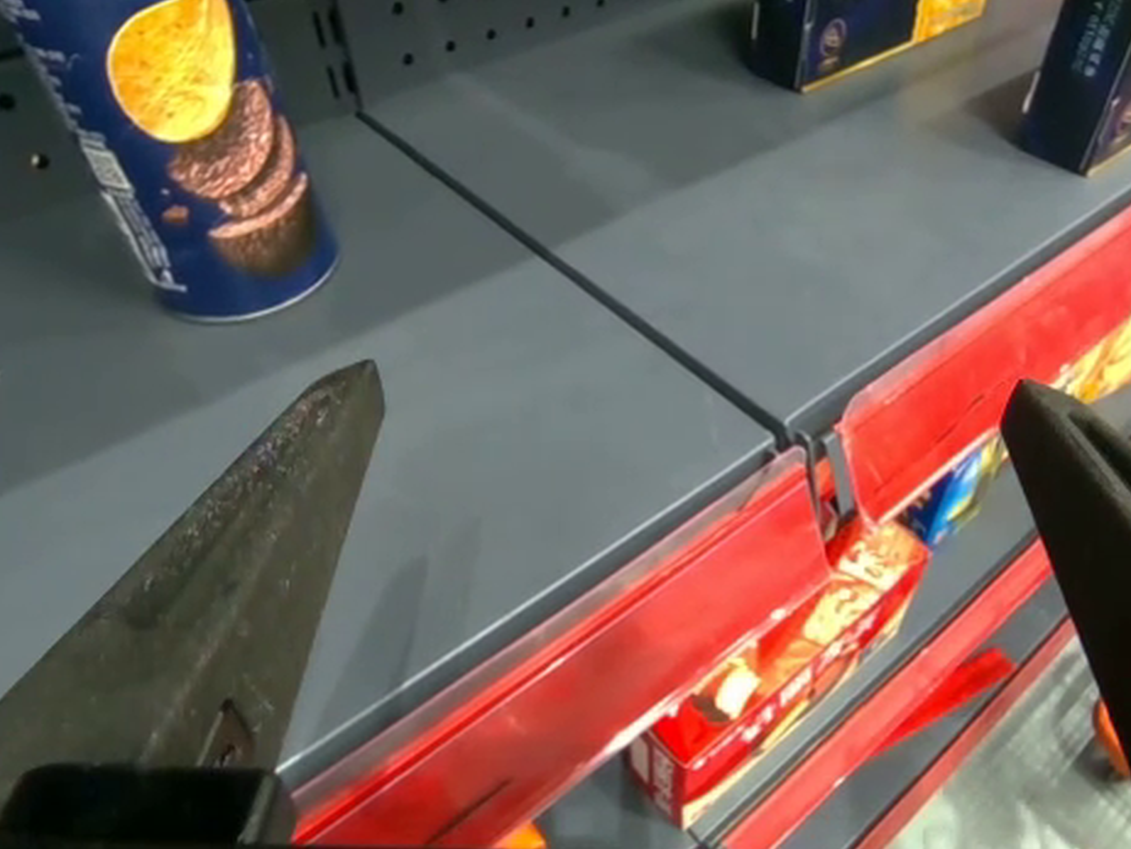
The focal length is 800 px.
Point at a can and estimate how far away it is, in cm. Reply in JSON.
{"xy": [148, 57], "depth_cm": 21.6}
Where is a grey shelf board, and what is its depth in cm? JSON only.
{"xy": [794, 226], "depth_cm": 31.5}
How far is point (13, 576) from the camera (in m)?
0.206
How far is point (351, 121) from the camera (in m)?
0.371
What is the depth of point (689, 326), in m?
0.274
